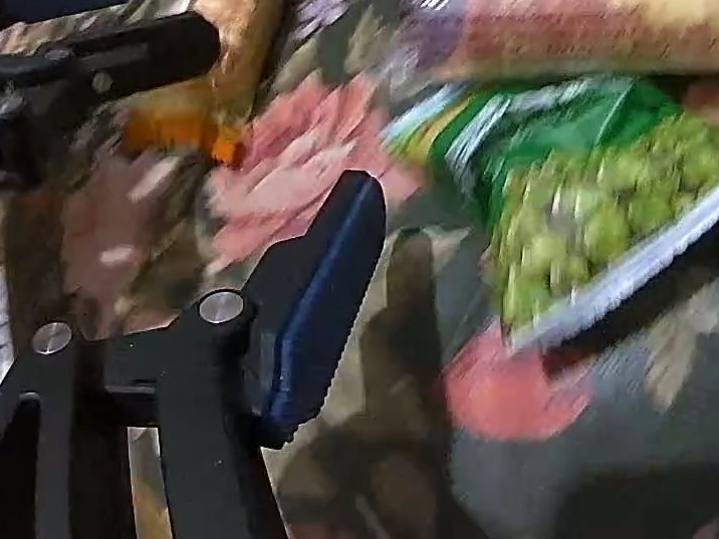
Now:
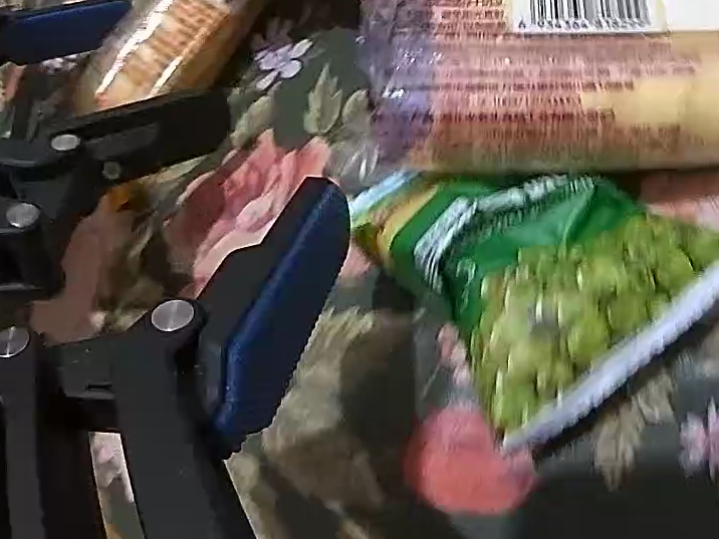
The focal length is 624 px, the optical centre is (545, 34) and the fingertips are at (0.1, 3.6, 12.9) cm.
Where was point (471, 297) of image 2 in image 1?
[496, 195]
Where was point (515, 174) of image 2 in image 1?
[547, 76]
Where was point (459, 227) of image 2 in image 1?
[490, 128]
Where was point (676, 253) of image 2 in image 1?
[704, 149]
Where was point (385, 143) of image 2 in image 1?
[418, 48]
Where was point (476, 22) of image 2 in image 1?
out of view
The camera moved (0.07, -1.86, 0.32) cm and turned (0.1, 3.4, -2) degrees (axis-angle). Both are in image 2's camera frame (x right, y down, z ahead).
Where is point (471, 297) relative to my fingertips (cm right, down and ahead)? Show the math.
Same point in image 1: (496, 195)
Lens distortion: too large to triangulate
Depth by eye ≈ 10.8 cm
Right of the camera ≈ -1.4 cm
Down from the camera ≈ 4.9 cm
From the fingertips = (right, down, depth) − fingertips = (-1.4, 4.9, 10.8) − (0.1, 3.6, 12.9) = (-1.5, 1.3, -2.1) cm
Would the fingertips close on that exact spot? yes
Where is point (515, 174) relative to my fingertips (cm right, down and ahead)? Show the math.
Same point in image 1: (547, 76)
Lens distortion: small
With the camera's turn undone = (547, 76) rotated by (-0.1, -3.4, 2) degrees = (508, 77)
Parallax in y = 77 − 174 = -97 px
Pixels from centre = 77 − 34 = 43 px
Depth = (focal length × move down − pixels from centre × move ahead) / parallax = (624 × (-1.86) − 43 × 0.32) / (-97) = (-1160.64 − 13.76) / (-97) = -1174.4 / (-97) = 12.1 cm
Right of the camera = (x − centre x) × depth / focal length = (515 − 545) × 12.1 / 624 = -0.6 cm
Down from the camera = (y − centre y) × depth / focal length = (174 − 34) × 12.1 / 624 = 2.7 cm
From the fingertips = (right, down, depth) − fingertips = (-0.6, 2.7, 12.1) − (0.1, 3.6, 12.9) = (-0.7, -0.9, -0.8) cm
Would the fingertips close on that exact spot? maybe
